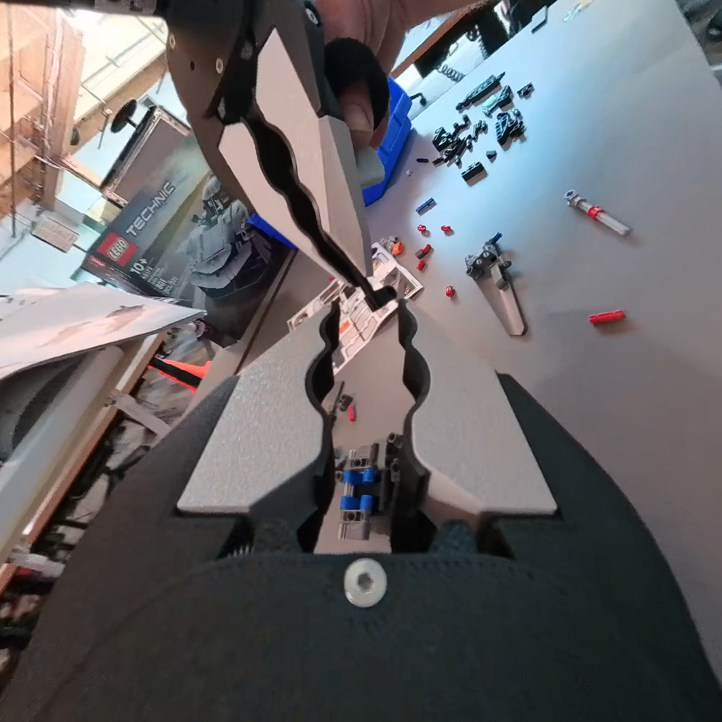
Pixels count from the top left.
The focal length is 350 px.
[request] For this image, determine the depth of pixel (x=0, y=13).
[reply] about 365.7 cm
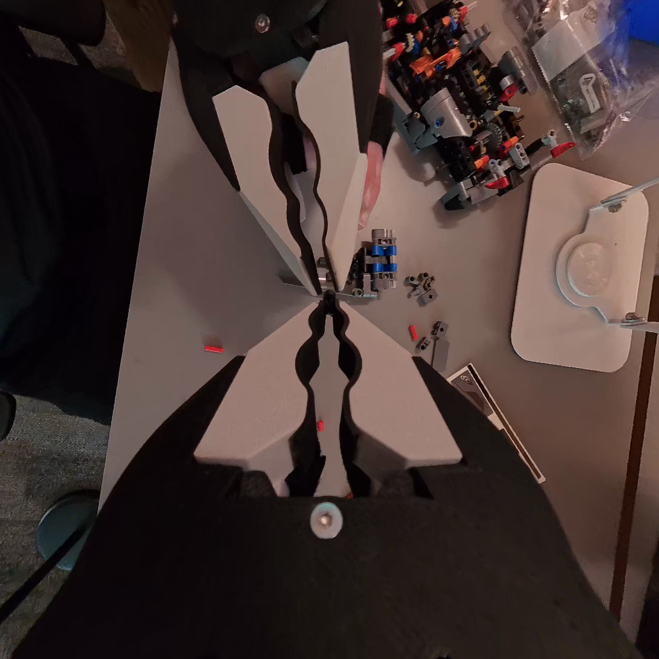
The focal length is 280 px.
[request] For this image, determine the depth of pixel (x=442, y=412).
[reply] about 7.5 cm
